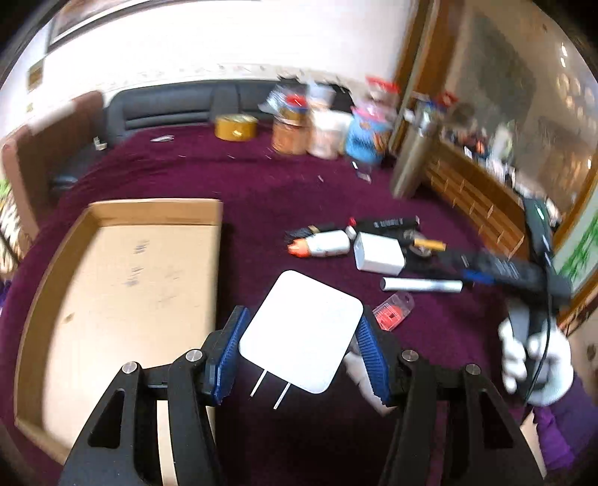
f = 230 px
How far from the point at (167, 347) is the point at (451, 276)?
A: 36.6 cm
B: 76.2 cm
A

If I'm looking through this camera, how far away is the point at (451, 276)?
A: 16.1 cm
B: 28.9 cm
B

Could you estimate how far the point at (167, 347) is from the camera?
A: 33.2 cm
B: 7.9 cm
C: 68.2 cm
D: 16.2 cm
D

